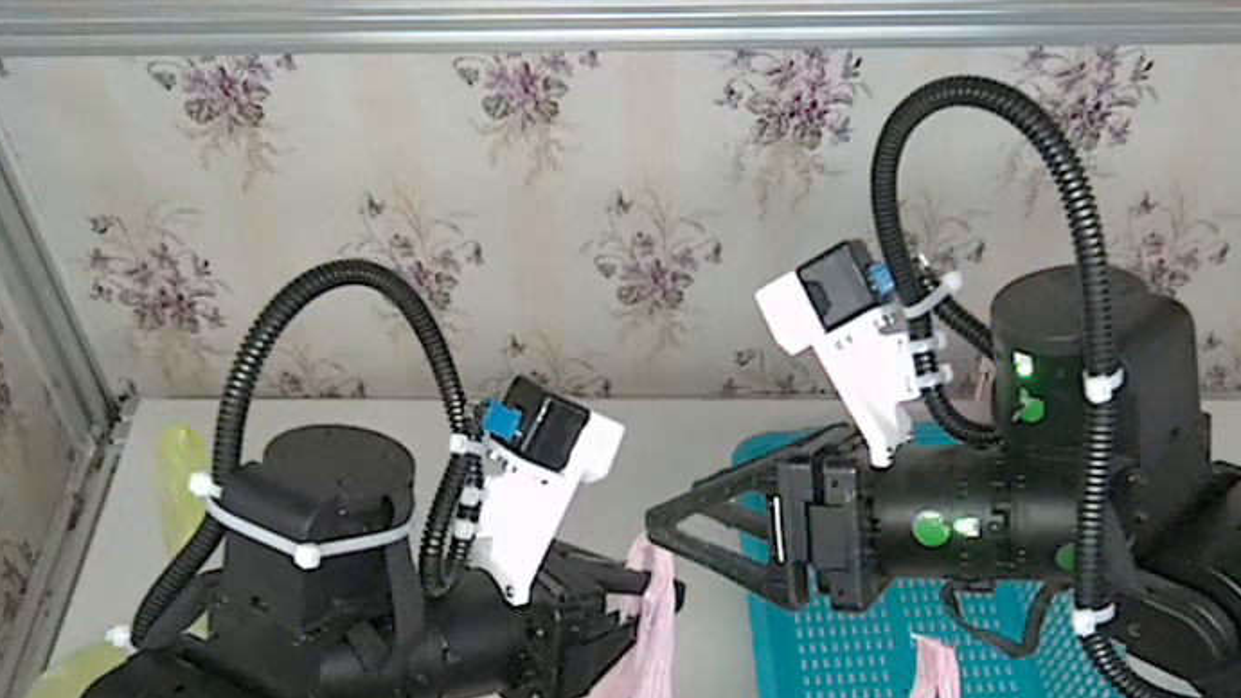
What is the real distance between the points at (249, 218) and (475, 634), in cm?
68.7
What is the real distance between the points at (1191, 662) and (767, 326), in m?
0.213
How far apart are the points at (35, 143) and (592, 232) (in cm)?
45.2
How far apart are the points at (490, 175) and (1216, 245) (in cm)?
63.3
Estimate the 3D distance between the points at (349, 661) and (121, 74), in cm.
69.8
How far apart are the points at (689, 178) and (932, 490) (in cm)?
64.2
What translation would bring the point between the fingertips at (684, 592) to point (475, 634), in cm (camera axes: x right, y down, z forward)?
-8.8, 1.3, -9.1
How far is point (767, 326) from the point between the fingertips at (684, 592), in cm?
15.5
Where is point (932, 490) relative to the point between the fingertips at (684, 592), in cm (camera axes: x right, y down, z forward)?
10.1, -4.7, -11.3
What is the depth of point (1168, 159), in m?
1.088
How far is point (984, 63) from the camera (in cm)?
103.4
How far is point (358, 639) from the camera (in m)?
0.527
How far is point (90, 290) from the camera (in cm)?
114.9
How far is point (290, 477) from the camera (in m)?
0.483
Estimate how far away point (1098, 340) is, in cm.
44.3
